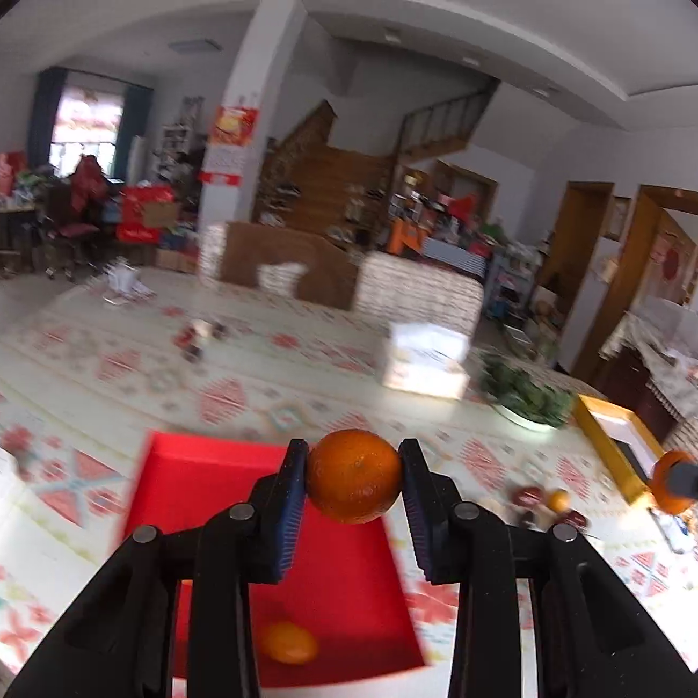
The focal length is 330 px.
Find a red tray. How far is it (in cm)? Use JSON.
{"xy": [205, 478], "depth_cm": 30.2}
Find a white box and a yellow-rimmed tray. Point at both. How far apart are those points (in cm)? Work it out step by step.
White box: pixel (423, 357), depth ≈ 54.3 cm
Yellow-rimmed tray: pixel (608, 446), depth ≈ 48.9 cm
Gap across the image ≈ 41.8 cm
Depth gap = 54.3 − 48.9 = 5.4 cm
Distance = √(gap across the image² + depth gap²) = √(41.8² + 5.4²) = 42.1 cm
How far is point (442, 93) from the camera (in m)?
3.728
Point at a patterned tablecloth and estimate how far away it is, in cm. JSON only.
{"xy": [227, 398], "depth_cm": 42.5}
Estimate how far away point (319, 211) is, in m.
3.579
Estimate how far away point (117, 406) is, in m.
0.344
